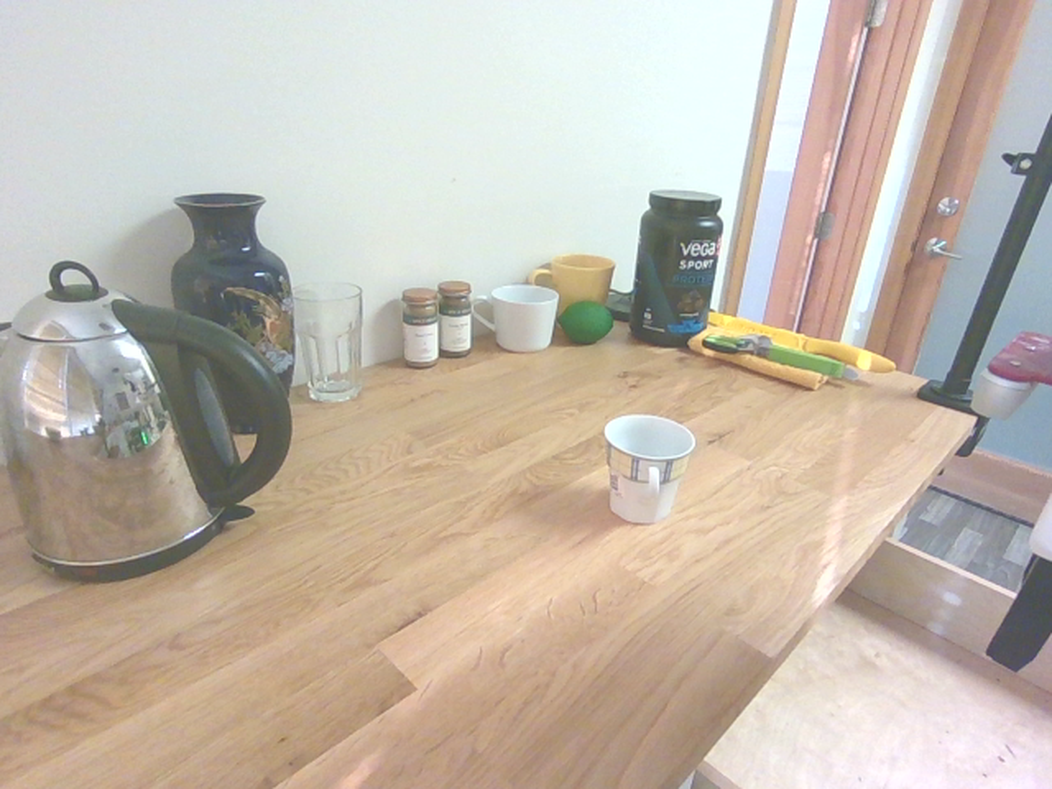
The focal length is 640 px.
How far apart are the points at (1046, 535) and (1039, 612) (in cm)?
8.3
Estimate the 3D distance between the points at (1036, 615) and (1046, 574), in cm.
3.1
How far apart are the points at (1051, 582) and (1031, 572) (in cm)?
0.9
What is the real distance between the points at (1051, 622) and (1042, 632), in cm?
0.9
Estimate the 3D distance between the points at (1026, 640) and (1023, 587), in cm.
3.7
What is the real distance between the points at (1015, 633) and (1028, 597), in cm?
3.0
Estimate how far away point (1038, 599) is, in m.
0.356
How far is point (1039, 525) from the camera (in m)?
0.310
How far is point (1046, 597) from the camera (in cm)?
35.2
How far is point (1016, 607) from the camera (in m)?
0.367
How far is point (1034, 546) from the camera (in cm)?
31.5
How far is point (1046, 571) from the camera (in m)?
0.346
